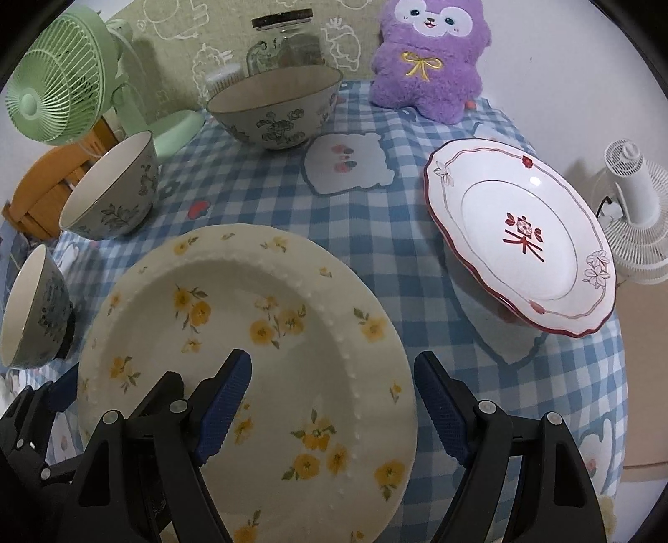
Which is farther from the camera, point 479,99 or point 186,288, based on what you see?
point 479,99

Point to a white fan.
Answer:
(635, 217)

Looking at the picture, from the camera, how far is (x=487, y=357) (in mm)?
125

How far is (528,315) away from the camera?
0.332ft

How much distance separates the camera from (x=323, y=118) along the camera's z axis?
189 mm

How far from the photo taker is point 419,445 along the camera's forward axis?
0.109 m

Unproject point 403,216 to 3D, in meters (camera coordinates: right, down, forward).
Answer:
(0.051, -0.050, 0.174)

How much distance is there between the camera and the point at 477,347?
0.129m

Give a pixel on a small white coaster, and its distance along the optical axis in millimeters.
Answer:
[347, 167], 204 millimeters

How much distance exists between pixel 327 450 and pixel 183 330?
4.30 inches

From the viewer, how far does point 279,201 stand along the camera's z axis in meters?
0.193

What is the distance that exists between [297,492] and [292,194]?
199 mm

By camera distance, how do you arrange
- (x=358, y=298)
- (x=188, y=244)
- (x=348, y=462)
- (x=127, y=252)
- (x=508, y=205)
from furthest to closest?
(x=127, y=252) > (x=508, y=205) > (x=188, y=244) > (x=358, y=298) > (x=348, y=462)

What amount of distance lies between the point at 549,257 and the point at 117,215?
34.9 centimetres

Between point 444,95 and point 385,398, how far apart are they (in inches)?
11.85

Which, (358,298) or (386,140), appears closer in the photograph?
(358,298)

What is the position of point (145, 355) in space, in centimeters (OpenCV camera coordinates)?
(-12.1, 4.4, 13.0)

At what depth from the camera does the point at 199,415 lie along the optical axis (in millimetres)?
68

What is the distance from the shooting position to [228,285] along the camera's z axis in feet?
0.457
